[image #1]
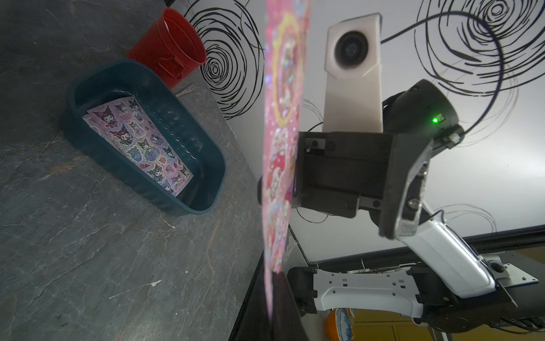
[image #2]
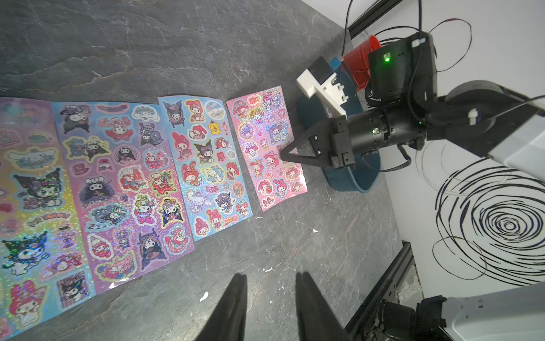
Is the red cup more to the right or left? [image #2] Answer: Right.
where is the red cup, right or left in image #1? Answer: Left.
